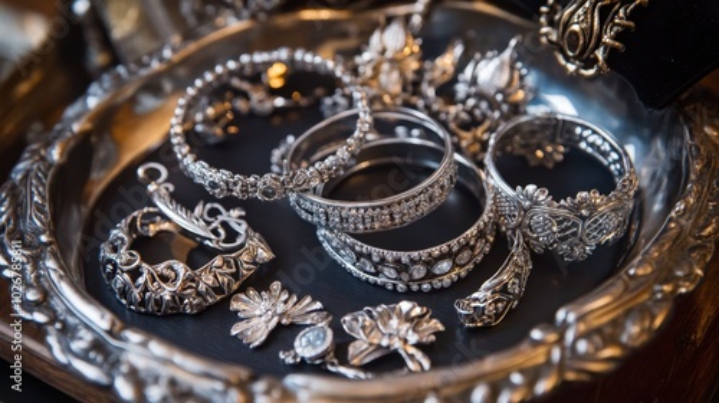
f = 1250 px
Can you tell me whether the silver bangle at (271,179) or point (170,5) is closer to the camera? Return JSON. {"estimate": "silver bangle at (271,179)"}
Depth estimate for point (223,140), please. Measure in centimeters. Return JSON. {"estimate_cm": 46.6}
Straight-line distance, point (170,5) to the silver bangle at (271,179) in centimeters? Return JSON. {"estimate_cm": 15.7}
Depth reading at point (462,64) in centimeters? Return JSON. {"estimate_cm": 47.1}
What depth does the camera see point (156,205) at in centimeters? Return JSON. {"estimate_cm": 43.6}
If you measured straight from point (223,140) to point (156,205) with a ruler, what would you get in centimeters? Return JSON. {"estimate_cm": 4.3}
